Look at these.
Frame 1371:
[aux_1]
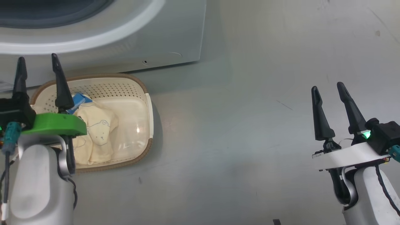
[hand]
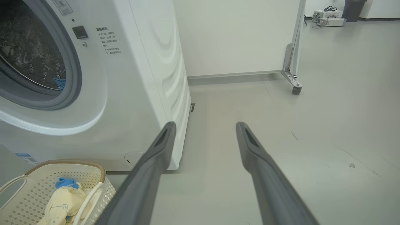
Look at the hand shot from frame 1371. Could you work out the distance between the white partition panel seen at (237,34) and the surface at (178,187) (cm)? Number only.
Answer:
69.7
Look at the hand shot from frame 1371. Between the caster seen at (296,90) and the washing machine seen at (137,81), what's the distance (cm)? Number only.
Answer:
73.1
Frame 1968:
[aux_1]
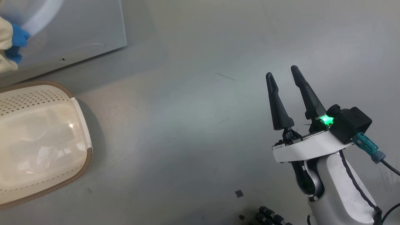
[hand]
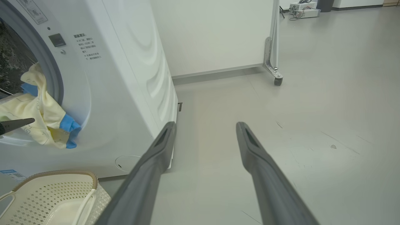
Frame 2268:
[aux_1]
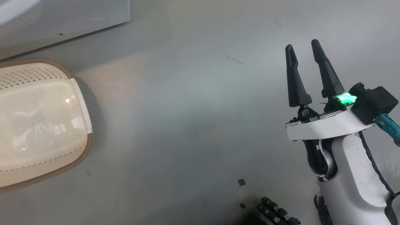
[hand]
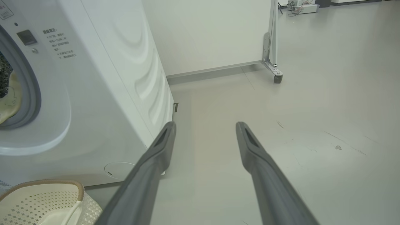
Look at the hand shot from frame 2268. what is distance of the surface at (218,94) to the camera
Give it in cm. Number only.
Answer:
75.6
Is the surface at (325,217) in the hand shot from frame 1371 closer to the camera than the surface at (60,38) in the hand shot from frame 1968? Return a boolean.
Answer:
false
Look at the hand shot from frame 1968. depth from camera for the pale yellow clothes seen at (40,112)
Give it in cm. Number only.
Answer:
29.4
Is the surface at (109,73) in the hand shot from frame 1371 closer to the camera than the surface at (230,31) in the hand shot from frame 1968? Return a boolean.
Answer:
true
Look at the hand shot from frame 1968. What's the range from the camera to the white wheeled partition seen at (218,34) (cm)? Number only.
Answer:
73.7
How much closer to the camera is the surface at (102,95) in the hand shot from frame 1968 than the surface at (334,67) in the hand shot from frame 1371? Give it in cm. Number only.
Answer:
61.7
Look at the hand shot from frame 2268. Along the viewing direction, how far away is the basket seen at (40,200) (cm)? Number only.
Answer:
39.0
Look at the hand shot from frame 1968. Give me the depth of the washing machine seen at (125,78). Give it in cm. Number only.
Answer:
27.6
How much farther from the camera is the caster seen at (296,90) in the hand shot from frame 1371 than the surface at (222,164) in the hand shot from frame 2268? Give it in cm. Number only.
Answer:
27.1
